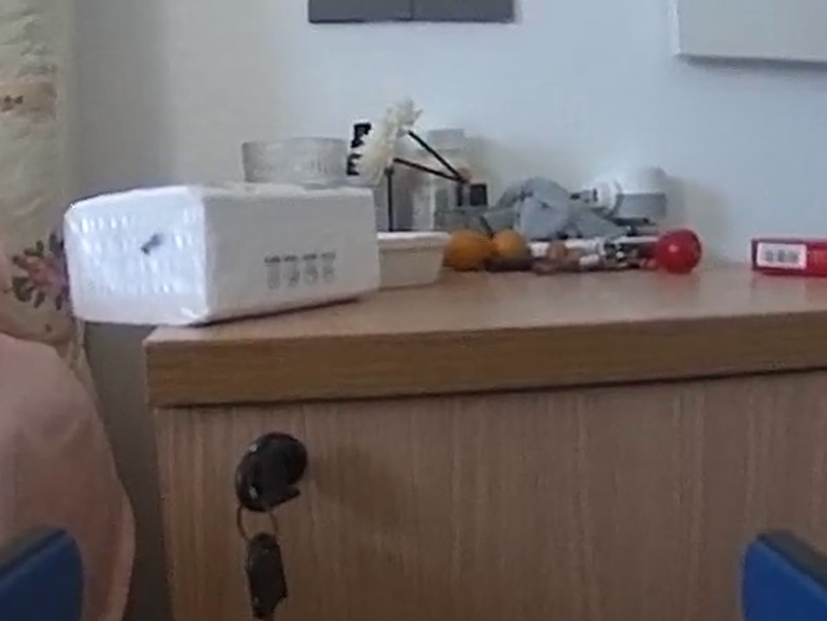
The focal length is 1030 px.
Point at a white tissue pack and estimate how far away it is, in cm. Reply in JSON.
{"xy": [157, 257], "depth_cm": 43.6}
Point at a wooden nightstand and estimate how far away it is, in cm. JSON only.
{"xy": [542, 469], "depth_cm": 41.7}
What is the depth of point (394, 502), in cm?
41.2
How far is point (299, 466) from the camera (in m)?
0.401
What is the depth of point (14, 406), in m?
0.510
